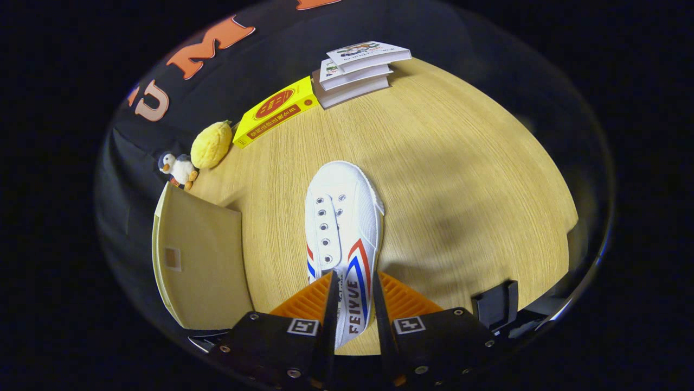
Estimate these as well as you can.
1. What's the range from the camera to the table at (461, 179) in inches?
7.5 inches.
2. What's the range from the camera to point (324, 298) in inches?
4.0 inches.
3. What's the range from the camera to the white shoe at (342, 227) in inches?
7.0 inches.
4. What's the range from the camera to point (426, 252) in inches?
7.0 inches.
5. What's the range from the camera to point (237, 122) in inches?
21.6 inches.
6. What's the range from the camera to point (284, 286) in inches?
8.6 inches.
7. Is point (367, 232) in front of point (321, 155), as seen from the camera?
Yep.
